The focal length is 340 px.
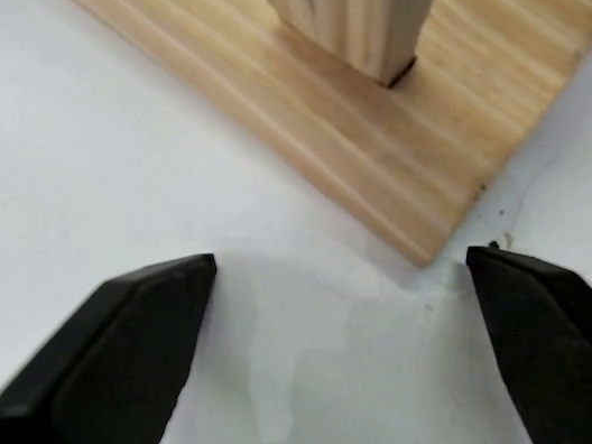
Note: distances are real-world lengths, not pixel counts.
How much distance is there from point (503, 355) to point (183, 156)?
4.02 inches

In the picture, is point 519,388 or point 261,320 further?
point 261,320

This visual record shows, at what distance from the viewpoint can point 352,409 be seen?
0.081 m

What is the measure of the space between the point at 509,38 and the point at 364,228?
6.8cm

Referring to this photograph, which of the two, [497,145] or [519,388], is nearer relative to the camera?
[519,388]

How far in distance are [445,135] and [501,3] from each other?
0.158 feet

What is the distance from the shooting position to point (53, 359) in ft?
0.169

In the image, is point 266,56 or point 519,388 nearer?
point 519,388

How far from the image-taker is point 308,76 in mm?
96

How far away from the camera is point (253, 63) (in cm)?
9.9

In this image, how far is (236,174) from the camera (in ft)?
0.349

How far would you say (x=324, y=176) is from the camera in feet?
0.316

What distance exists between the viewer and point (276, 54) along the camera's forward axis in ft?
0.324

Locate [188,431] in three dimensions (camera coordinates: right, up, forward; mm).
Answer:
(-26, -50, 81)

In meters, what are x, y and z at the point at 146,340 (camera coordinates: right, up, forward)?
(-0.028, -0.022, 0.064)

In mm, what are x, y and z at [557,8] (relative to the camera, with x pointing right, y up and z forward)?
(79, 64, 99)

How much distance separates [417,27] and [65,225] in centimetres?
10.7

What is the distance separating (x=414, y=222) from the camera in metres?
0.085

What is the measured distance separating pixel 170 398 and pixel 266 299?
0.032m

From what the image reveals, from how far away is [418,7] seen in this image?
0.072 metres
